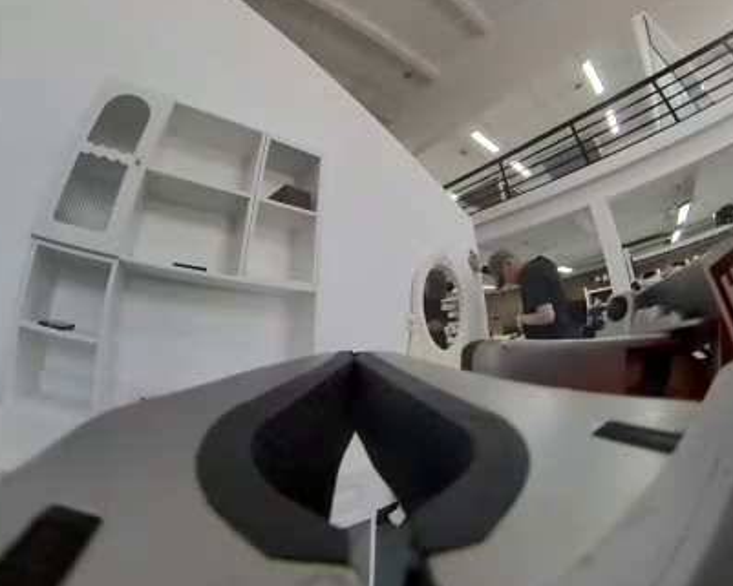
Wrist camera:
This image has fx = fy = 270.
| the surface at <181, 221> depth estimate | 95.0 cm. |
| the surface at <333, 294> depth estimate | 137.4 cm. |
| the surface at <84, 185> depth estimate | 55.4 cm. |
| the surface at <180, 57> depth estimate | 91.8 cm. |
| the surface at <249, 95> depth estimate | 119.0 cm. |
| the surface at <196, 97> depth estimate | 98.9 cm. |
